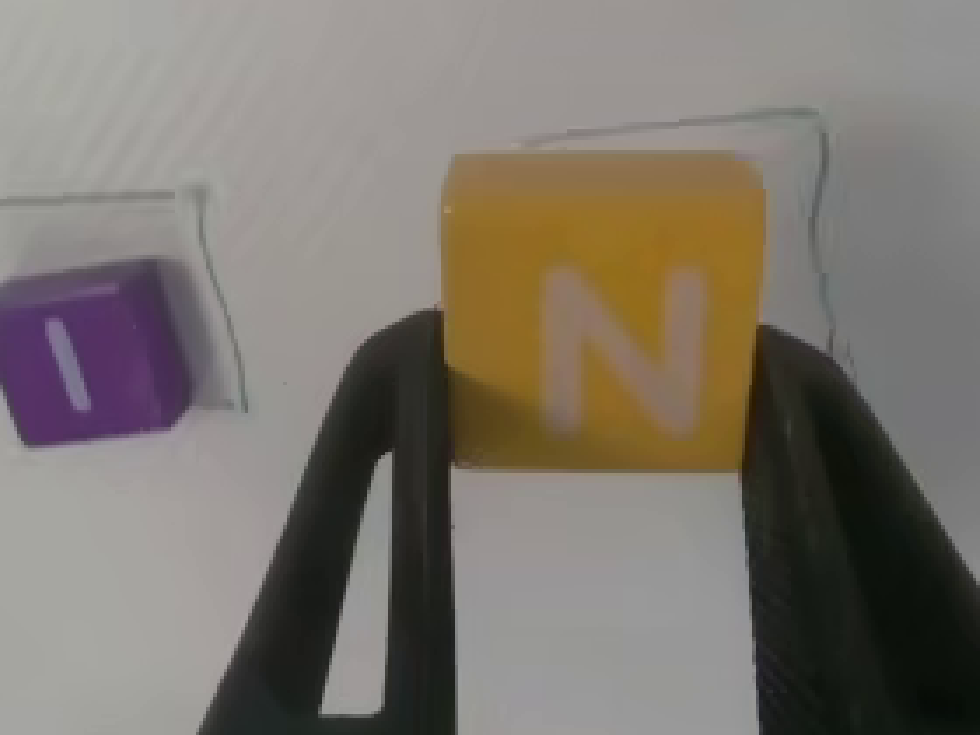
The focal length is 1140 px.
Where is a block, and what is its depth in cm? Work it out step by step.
Position in the image: (600, 243)
Endpoints: (603, 152), (603, 467)
Apparent span = 467 - 152 = 315 px
Physical span ~ 3.2 cm
Distance = focal length * physical span / apparent span = 1140 * 3.2 / 315 = 11.6 cm
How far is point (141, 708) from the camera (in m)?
0.255
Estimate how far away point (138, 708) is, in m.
0.255
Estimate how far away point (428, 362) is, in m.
0.115
